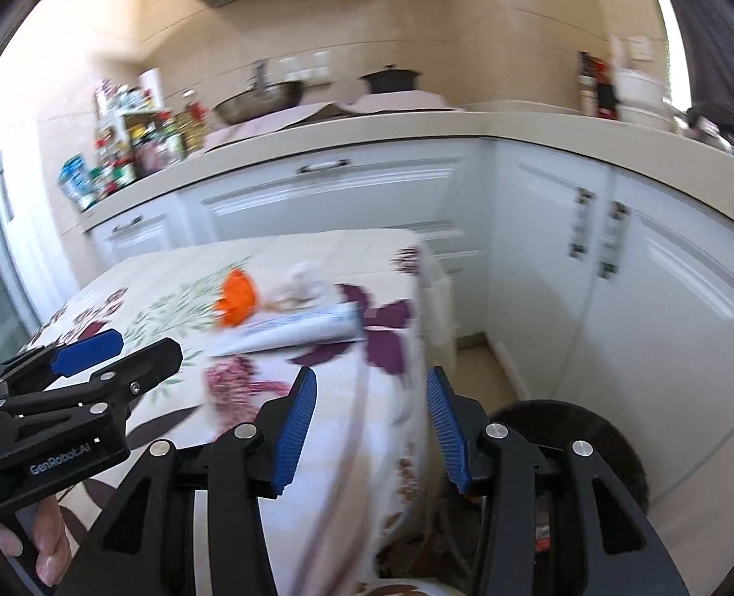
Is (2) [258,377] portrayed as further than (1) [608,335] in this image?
No

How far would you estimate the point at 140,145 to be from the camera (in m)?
0.61

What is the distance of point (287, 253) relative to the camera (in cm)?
41.4

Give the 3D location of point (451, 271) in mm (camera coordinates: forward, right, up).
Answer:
(827, 242, 76)

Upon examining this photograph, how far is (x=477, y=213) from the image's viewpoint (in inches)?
28.98

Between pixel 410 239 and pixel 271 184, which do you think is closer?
pixel 410 239

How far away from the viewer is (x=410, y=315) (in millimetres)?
262

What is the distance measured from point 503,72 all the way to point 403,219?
552mm

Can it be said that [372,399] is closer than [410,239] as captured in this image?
Yes

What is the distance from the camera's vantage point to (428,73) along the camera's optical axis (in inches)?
37.55

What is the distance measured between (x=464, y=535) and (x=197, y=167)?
34.53 inches

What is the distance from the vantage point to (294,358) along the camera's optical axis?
225mm

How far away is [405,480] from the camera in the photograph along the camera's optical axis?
15.8 cm

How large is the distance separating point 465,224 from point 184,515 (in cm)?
80.9

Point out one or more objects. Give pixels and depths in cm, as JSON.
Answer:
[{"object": "black trash bin", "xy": [589, 433], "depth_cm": 29.1}]

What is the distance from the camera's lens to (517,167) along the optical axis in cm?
55.6

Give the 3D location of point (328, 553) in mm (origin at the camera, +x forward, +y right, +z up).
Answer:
(102, -19, -121)

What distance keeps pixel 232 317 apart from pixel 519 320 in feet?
2.22
